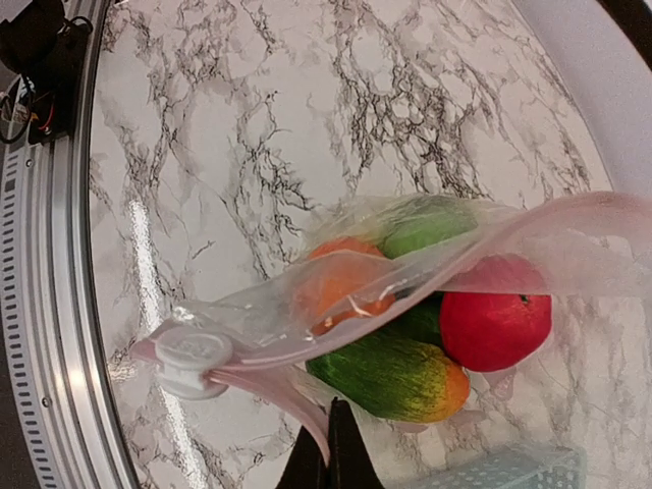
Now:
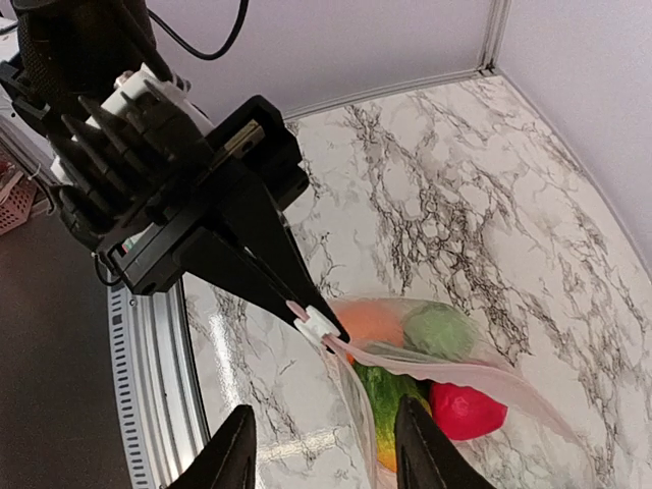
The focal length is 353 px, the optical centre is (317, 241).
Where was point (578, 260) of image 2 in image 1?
[560, 186]
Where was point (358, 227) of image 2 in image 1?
[313, 91]
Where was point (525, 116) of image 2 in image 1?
[519, 29]
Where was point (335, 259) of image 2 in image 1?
[280, 122]
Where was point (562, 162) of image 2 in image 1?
[554, 84]
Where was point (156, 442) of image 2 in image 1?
[40, 342]
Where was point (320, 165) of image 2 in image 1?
[279, 20]
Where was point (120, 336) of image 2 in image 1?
[11, 206]
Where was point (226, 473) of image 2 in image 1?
on the gripper
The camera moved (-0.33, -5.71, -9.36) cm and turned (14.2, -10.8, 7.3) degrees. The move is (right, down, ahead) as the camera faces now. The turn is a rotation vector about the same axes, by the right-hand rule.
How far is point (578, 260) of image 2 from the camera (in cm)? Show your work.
In image 1: (560, 186)
Lens distortion: too large to triangulate
Estimated depth ≈ 43.1 cm
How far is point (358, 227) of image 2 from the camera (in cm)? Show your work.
In image 1: (313, 91)
Lens distortion: too large to triangulate
Estimated depth ≈ 49.9 cm
